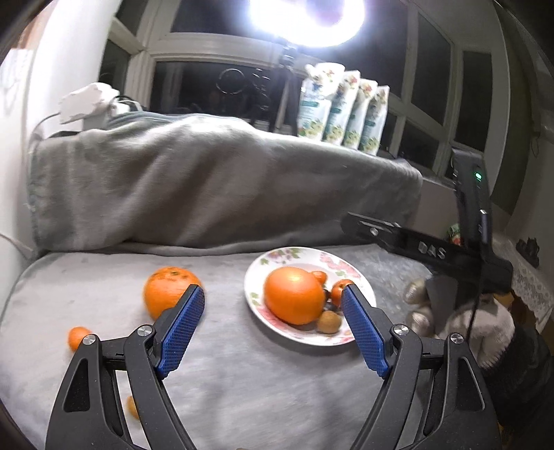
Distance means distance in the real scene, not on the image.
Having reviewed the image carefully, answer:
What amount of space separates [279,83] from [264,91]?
0.047 metres

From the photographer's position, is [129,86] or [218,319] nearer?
[218,319]

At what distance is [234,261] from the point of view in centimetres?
33.5

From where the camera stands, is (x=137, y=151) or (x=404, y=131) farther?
(x=404, y=131)

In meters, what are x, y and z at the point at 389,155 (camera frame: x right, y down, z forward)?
(0.834, -0.533, 1.297)

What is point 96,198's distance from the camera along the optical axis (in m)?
0.237

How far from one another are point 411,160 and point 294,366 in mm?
1766

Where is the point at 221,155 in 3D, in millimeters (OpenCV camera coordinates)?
(-73, -105, 283)

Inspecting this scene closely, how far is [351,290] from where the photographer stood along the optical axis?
0.361 ft

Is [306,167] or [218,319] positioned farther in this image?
[306,167]

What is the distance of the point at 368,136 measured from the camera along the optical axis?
20.98 inches

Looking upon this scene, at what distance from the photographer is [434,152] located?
1431 millimetres

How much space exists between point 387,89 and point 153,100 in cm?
101.0

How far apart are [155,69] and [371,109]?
38.51 inches

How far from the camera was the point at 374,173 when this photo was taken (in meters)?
0.377

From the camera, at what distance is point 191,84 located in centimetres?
81.1

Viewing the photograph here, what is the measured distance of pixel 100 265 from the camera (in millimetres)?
250
